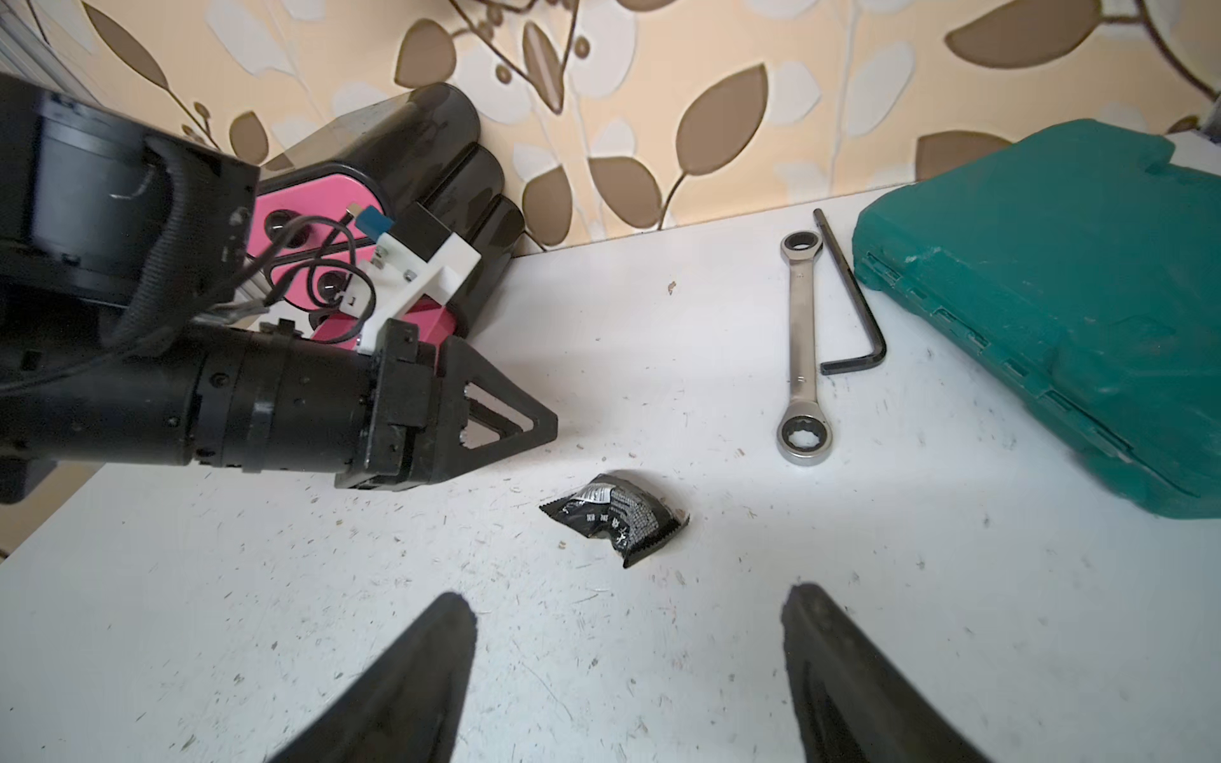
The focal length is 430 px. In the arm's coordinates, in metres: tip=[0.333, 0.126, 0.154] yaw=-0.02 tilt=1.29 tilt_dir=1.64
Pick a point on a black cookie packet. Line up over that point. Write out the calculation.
Black cookie packet: at (612, 510)
Where the gripper would land: (717, 744)
Error right in the image ≈ -0.042 m
Error up in the image ≈ 0.099 m
Image right, in the arm's axes = (cos(yaw), sin(yaw)) = (cos(-0.02), sin(-0.02)) = (1.000, -0.020)
Image up, in the arm's axes = (-sin(yaw), cos(yaw)) = (0.020, 1.000)
Move = error right × image right + error up × image up = -0.042 × (1.000, -0.020) + 0.099 × (0.020, 1.000) = (-0.040, 0.100) m
Target = tip + move = (0.333, 0.126) + (-0.040, 0.100) = (0.293, 0.226) m
Length of the move = √((-0.040)² + 0.100²) = 0.108 m
Lined up before the move (within 0.02 m)? 0.108 ≥ 0.02, so no
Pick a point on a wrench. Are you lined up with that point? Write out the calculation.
Wrench: at (803, 435)
Where the gripper would land: (717, 744)
Error right in the image ≈ 0.080 m
Error up in the image ≈ 0.147 m
Image right, in the arm's axes = (cos(yaw), sin(yaw)) = (cos(-0.02), sin(-0.02)) = (1.000, -0.020)
Image up, in the arm's axes = (-sin(yaw), cos(yaw)) = (0.020, 1.000)
Move = error right × image right + error up × image up = 0.080 × (1.000, -0.020) + 0.147 × (0.020, 1.000) = (0.083, 0.145) m
Target = tip + move = (0.333, 0.126) + (0.083, 0.145) = (0.416, 0.271) m
Length of the move = √(0.083² + 0.145²) = 0.167 m
Lined up (within 0.02 m)? 0.167 ≥ 0.02, so no
